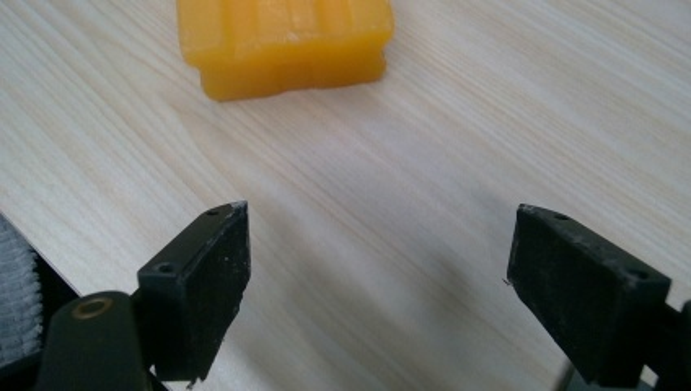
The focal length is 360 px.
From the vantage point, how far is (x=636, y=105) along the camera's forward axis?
14.4 cm

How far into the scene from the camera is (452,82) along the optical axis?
0.472 ft

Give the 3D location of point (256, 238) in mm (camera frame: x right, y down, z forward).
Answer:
(-31, 16, 126)

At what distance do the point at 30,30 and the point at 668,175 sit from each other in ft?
0.87

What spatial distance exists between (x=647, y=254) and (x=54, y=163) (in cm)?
22.3

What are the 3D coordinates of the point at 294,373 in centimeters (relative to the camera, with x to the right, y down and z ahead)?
(-1.7, 5.9, 11.6)

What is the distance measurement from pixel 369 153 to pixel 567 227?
2.90 inches

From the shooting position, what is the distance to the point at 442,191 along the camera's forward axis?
5.17 inches

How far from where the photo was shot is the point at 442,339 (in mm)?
119

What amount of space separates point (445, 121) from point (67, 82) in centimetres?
15.0

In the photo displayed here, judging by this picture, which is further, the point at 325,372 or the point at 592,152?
the point at 592,152

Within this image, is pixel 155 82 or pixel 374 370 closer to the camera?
pixel 374 370

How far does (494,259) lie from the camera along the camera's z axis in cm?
12.7

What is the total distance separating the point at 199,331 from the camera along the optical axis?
0.07m

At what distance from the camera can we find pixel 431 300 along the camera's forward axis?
0.12 metres

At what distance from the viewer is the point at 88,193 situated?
0.13 m

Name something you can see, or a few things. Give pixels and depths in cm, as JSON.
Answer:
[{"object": "orange block", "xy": [284, 41], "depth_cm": 11.5}]
